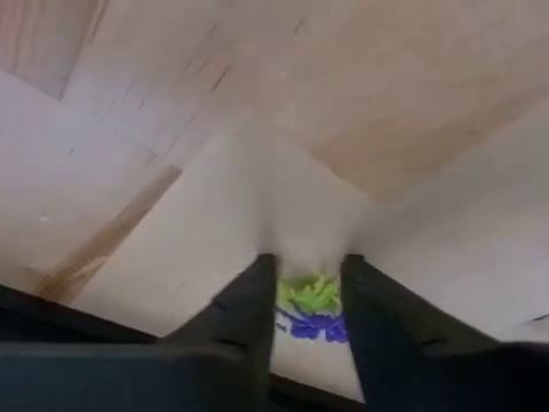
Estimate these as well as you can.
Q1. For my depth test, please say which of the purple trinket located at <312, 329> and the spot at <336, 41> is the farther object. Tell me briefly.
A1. The purple trinket located at <312, 329>, it's more distant.

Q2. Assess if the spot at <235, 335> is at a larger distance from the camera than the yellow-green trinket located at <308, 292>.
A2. no

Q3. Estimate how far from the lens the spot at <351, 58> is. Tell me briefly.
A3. 66 mm from the camera.

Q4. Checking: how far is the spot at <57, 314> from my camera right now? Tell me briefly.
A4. The spot at <57, 314> sits about 126 mm away.

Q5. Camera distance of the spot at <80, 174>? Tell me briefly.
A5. The depth is 84 mm.

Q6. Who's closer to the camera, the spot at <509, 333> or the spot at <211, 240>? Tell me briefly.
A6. The spot at <211, 240>, it seems.

